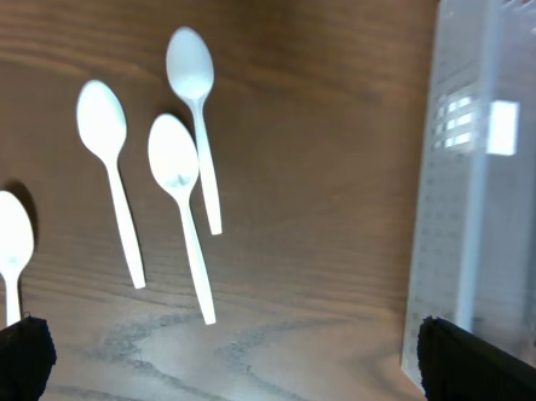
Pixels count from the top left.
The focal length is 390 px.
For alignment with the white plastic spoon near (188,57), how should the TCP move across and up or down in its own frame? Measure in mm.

34 left, 38 up

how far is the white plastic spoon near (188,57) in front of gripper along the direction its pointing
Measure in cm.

26

